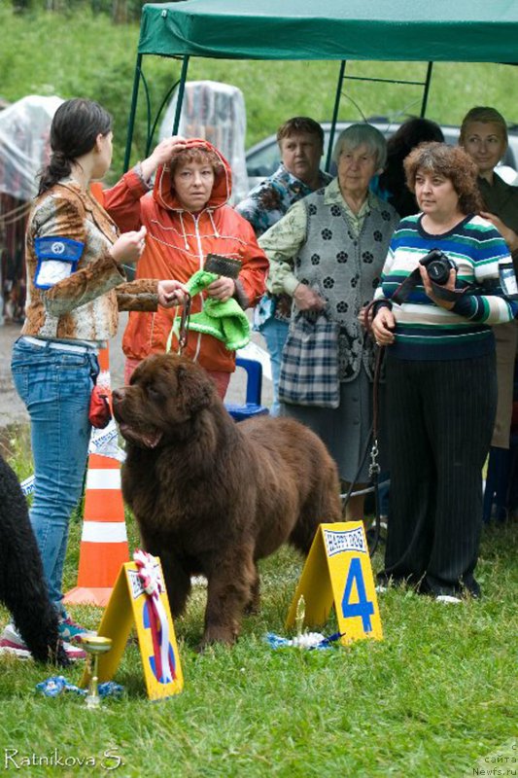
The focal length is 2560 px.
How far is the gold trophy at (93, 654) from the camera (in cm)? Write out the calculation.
Opposite edges: (94, 634), (99, 707)
Physical span: about 24.5 cm
Span in pixels = sqrt((99 - 94)^2 + (707 - 634)^2) = 73 px
Depth = focal length * physical span / span in pixels = 2560 * 24.5 / 73 = 859.2 cm
